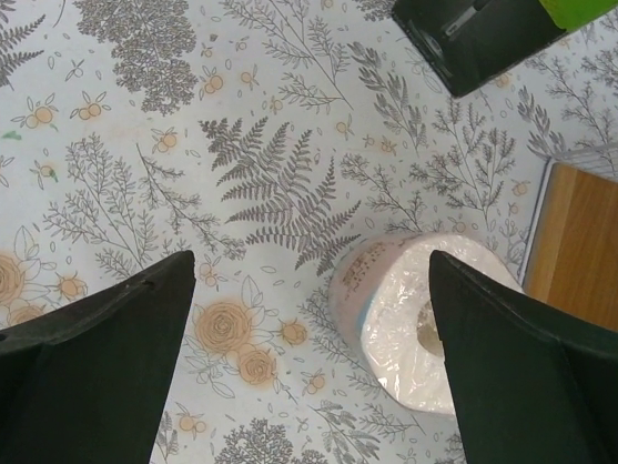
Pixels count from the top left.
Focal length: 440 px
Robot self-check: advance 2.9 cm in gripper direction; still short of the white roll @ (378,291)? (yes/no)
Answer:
Yes
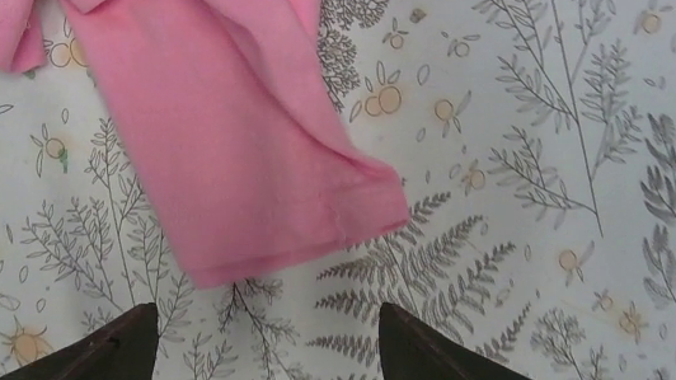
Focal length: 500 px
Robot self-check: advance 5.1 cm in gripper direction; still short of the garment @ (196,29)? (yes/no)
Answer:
Yes
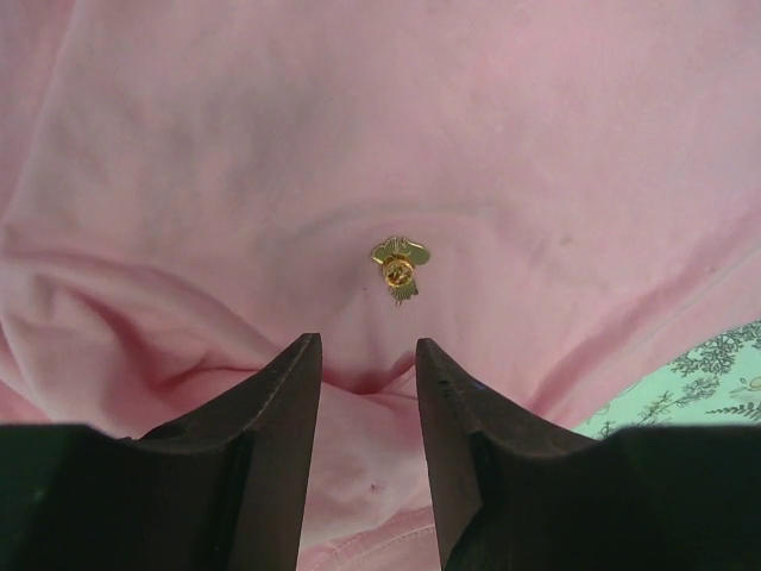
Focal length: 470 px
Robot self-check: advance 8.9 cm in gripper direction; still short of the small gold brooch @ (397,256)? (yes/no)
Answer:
No
